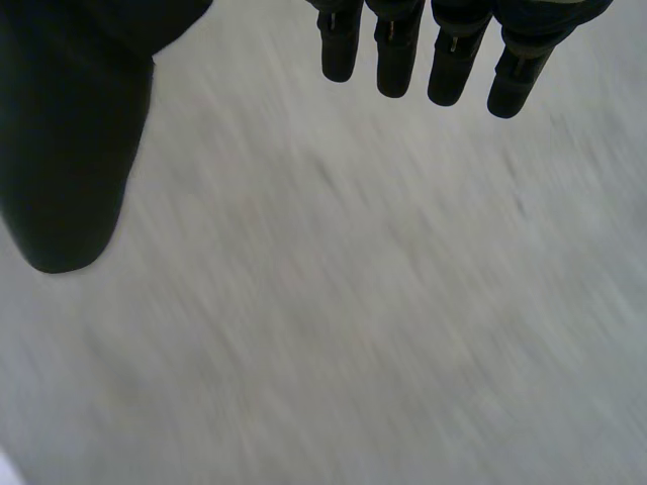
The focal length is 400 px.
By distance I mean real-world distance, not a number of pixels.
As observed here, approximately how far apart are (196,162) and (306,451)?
44.9cm

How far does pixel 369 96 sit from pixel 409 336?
0.389 m

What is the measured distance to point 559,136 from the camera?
698mm

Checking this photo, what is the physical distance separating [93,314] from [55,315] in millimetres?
49

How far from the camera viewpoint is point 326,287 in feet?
1.964

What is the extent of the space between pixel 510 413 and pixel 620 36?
724 mm

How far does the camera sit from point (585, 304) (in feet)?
2.174

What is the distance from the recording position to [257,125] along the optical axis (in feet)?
2.015

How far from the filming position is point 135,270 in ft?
1.839

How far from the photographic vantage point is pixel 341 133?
633mm

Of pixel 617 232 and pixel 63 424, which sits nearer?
pixel 63 424

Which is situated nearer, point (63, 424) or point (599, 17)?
point (63, 424)

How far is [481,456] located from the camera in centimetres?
60.1

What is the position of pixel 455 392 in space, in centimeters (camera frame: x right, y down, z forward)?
(20.8, 23.5, 60.8)

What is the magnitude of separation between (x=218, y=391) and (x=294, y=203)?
0.292 m

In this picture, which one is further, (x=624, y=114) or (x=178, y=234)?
(x=624, y=114)

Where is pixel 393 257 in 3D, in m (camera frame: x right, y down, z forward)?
(0.115, 0.028, 0.621)

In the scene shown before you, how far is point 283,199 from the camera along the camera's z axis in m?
0.606

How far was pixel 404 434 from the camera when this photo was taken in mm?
588

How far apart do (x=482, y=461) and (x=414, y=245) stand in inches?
13.56

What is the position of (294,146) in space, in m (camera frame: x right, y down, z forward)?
(-0.039, -0.145, 0.619)
